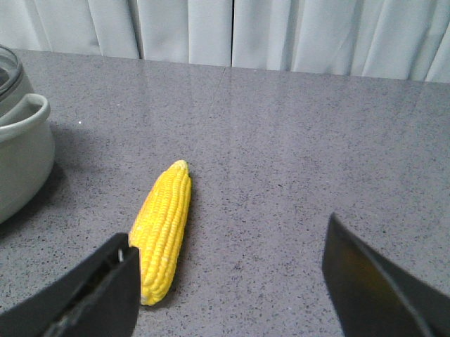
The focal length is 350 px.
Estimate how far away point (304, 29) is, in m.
0.660
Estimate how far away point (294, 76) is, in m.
0.692
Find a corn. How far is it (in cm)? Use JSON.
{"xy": [157, 232], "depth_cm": 31.5}
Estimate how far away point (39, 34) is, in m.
0.764
